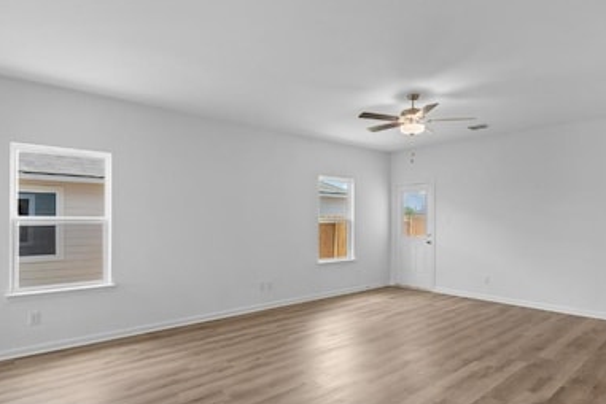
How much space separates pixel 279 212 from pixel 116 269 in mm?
2397

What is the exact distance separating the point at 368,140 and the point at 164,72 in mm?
3816

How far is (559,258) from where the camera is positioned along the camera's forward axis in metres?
5.57

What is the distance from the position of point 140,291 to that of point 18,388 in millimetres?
1641

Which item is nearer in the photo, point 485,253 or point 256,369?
point 256,369

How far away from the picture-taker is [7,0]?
264cm

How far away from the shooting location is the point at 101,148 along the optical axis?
447cm

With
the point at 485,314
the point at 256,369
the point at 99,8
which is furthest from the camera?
the point at 485,314

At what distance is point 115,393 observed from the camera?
3.00m

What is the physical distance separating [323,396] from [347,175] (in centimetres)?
465

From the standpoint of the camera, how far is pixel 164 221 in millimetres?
4902

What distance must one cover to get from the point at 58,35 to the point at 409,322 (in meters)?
4.64

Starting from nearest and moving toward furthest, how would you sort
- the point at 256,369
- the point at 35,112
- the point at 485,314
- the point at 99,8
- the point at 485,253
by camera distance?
the point at 99,8
the point at 256,369
the point at 35,112
the point at 485,314
the point at 485,253

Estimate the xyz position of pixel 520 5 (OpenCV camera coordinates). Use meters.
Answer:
(1.40, -1.26, 2.58)

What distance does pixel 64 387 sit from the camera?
3.14 meters

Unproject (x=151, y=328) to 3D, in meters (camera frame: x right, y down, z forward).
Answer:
(-1.77, 1.50, 4.71)

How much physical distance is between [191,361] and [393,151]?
553 cm

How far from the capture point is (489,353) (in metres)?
3.79

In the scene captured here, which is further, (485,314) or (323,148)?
(323,148)

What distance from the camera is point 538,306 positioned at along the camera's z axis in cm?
572

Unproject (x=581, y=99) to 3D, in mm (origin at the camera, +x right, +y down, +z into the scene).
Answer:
(3147, -1149, 4461)

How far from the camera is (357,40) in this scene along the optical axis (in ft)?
10.2

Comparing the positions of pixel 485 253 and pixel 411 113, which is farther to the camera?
pixel 485 253
